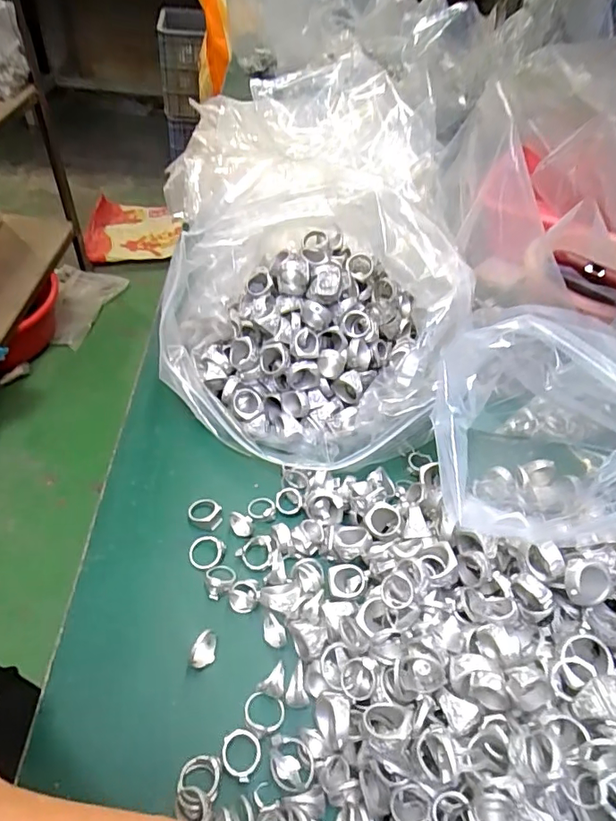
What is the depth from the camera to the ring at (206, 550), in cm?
36.6
